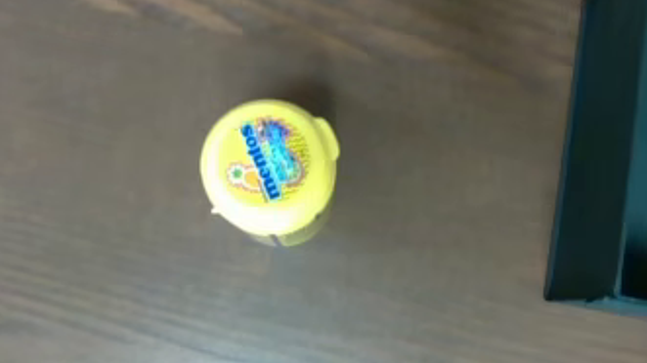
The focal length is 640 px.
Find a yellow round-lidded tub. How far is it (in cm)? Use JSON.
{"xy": [270, 147], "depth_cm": 26.0}
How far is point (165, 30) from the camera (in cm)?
35.4
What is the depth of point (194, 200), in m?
0.35
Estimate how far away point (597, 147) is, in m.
0.33
